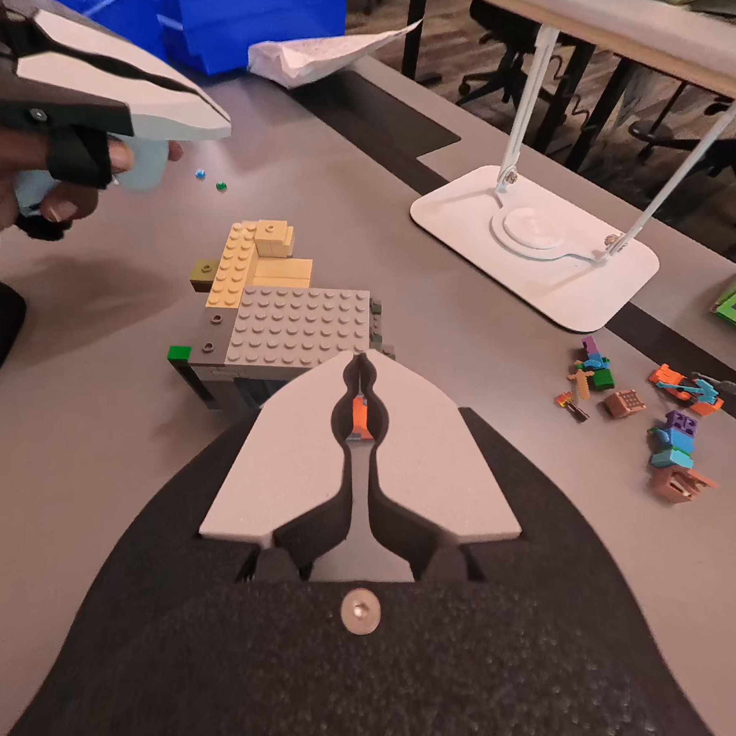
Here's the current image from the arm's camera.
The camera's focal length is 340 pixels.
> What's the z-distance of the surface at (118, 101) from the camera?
16.3 cm.
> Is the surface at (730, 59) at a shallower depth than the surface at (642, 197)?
Yes.
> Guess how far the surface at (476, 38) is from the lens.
280.1 cm.
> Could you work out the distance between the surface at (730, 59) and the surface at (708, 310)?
21.7 cm.
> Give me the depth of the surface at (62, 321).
26.7 cm.
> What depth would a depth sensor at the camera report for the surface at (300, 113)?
47.4 cm.
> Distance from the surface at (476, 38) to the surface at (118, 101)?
377.5 cm.
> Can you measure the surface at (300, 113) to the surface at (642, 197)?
196.0 cm.
